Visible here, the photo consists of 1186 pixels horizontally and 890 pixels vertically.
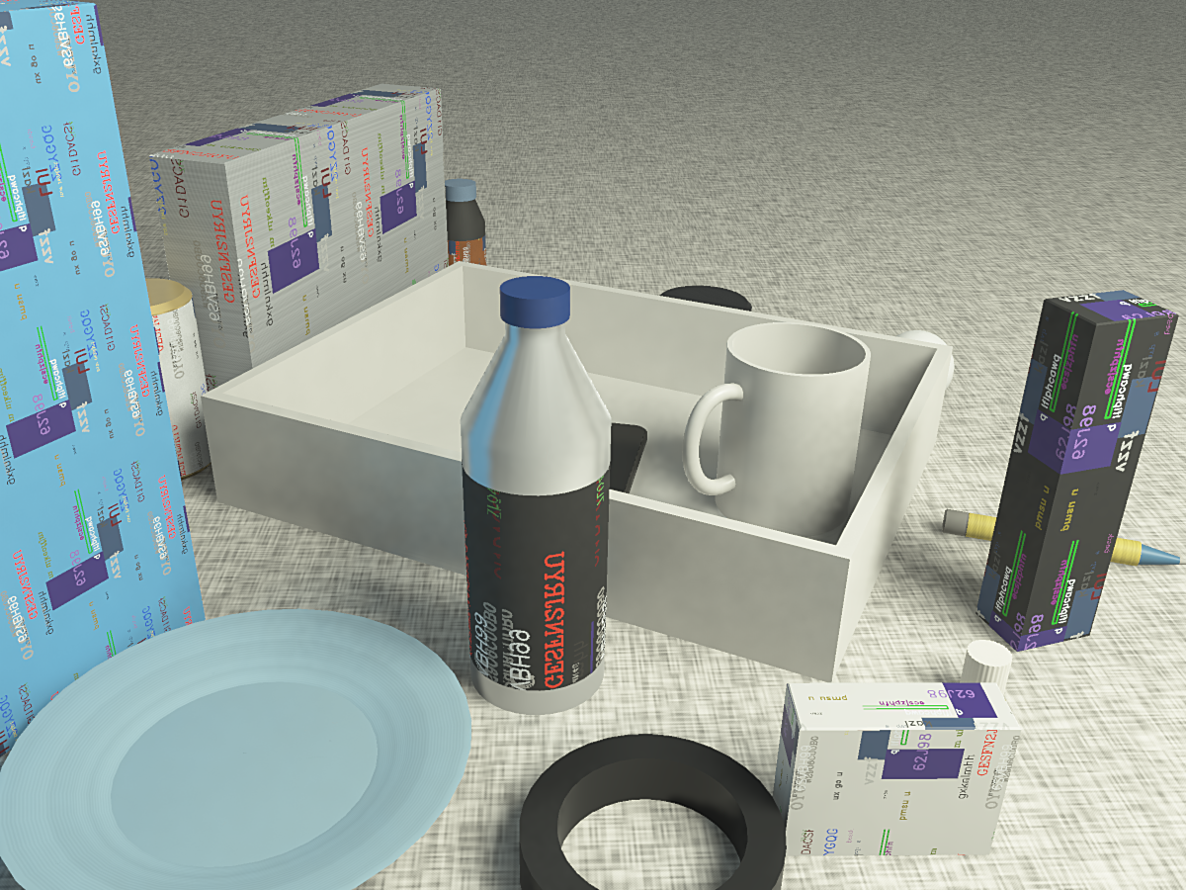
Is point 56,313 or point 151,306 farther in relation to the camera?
point 151,306

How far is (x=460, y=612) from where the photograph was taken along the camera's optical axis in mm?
604

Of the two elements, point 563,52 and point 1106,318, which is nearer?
point 1106,318

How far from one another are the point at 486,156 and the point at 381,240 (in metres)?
0.753

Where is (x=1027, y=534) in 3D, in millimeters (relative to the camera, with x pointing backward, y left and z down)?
(-560, -221, 46)

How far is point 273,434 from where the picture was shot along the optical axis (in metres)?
0.657

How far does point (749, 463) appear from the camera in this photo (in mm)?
662

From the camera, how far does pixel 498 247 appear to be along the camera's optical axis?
3.923 feet

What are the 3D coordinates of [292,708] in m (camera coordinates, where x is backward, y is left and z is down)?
(-0.526, 0.144, 0.126)

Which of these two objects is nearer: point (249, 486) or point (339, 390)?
point (249, 486)

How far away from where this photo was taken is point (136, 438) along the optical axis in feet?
1.716

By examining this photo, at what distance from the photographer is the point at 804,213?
4.403 ft

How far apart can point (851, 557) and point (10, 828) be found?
381mm

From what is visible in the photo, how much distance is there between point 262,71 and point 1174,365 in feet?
6.088

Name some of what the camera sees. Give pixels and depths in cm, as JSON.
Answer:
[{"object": "box", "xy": [893, 767], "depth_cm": 43.5}, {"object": "plate", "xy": [237, 759], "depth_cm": 49.5}]

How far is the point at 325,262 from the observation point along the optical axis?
79.8 cm

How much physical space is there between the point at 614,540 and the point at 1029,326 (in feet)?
1.979

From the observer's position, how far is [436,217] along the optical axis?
0.952 m
